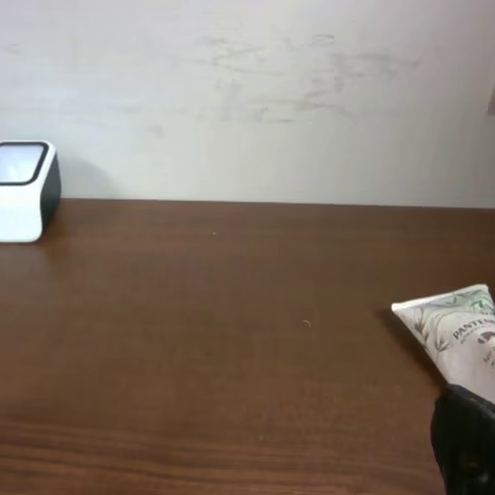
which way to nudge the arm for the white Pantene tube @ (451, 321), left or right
right
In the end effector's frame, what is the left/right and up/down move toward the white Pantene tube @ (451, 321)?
right: 19 centimetres, down: 12 centimetres
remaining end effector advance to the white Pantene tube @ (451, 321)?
about 21 centimetres
